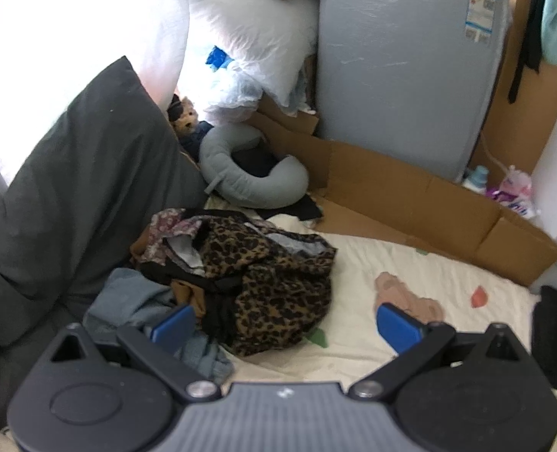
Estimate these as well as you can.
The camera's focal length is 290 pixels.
Q1. Camera-to-point at (260, 295) range? (in millimeters) Answer in a sentence.
A1. I'd say 495 mm.

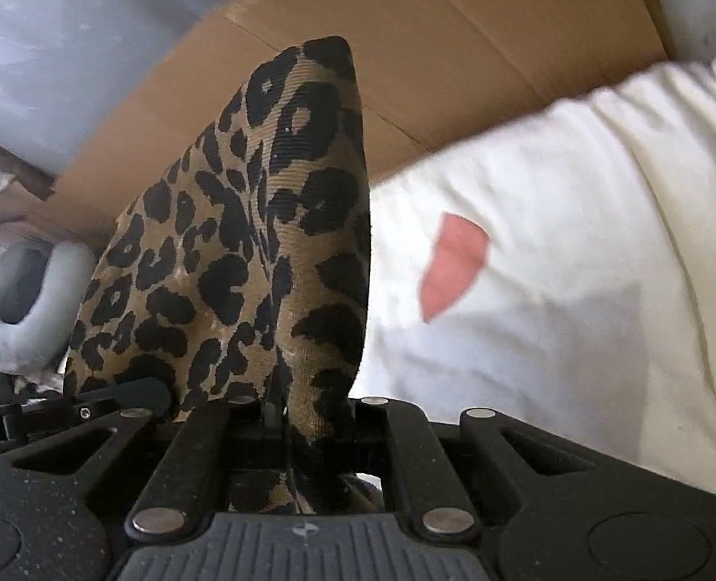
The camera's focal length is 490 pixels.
Q2. Camera-to-point at (137, 429) range? (in millimeters) Answer in a sentence.
A2. I'd say 78 mm.

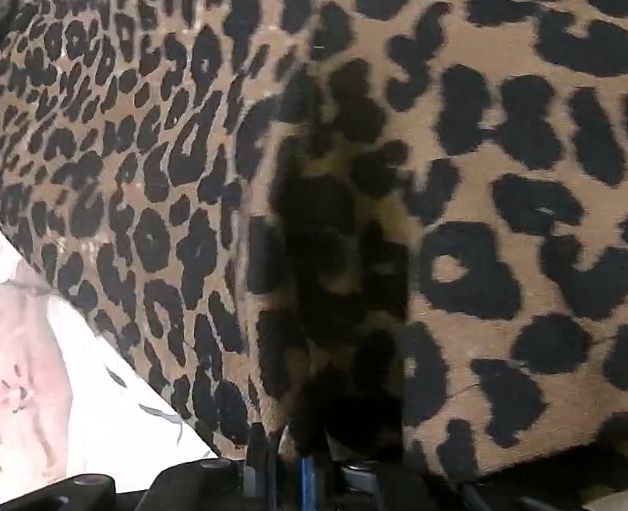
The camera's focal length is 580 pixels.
Q3. Camera-to-point at (620, 235) range? (in millimeters) Answer in a sentence.
A3. I'd say 101 mm.

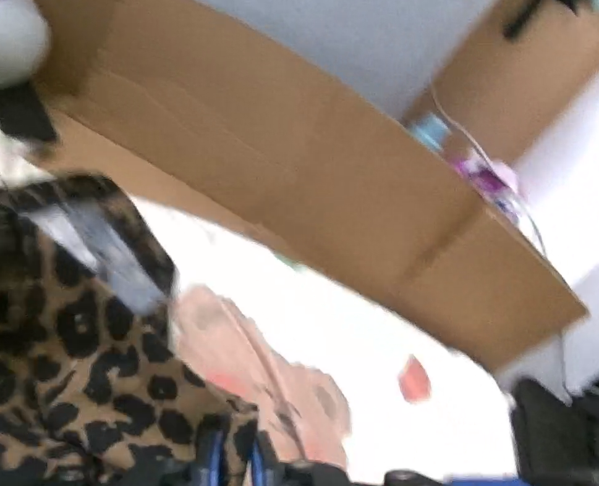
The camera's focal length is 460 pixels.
Q4. Camera-to-point at (116, 91) range? (in millimeters) Answer in a sentence.
A4. I'd say 526 mm.

